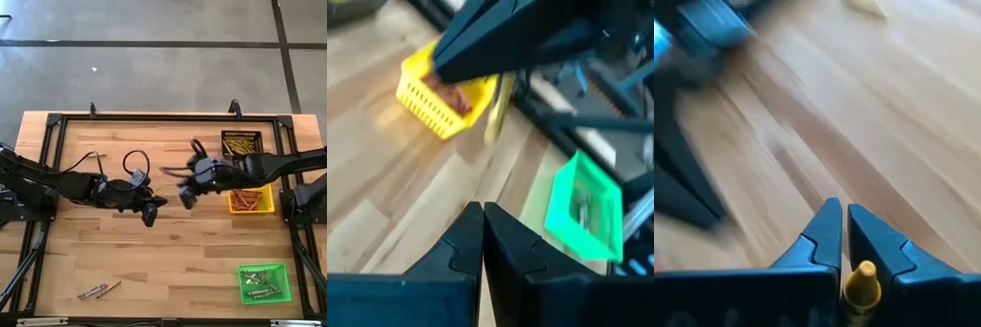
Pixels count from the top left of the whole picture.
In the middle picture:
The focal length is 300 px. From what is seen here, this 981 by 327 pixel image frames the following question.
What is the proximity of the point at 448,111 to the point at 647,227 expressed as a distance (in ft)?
1.629

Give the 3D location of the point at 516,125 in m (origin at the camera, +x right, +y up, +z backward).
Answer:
(0.045, 0.070, -0.541)

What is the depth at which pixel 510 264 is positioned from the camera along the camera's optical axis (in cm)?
7.1

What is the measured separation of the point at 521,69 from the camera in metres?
0.129

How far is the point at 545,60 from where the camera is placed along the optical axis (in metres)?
0.130

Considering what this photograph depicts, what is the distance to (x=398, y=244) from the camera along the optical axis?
0.968 ft

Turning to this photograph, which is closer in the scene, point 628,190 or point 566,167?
point 566,167

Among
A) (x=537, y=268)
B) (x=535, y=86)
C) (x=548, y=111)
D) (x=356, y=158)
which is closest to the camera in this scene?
(x=537, y=268)

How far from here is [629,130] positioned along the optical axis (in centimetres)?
52.5

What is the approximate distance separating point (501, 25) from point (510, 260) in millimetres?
85

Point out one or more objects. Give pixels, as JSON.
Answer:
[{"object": "yellow crayon", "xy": [497, 108]}]

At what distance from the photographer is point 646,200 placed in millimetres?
565

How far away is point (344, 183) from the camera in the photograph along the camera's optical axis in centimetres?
28.9

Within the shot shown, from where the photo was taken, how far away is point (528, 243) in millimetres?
73

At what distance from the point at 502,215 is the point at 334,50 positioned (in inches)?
14.84

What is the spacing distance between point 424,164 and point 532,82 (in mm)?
376

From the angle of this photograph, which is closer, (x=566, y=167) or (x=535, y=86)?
(x=566, y=167)

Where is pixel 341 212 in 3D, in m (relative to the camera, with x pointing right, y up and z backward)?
(-0.145, -0.049, -0.274)
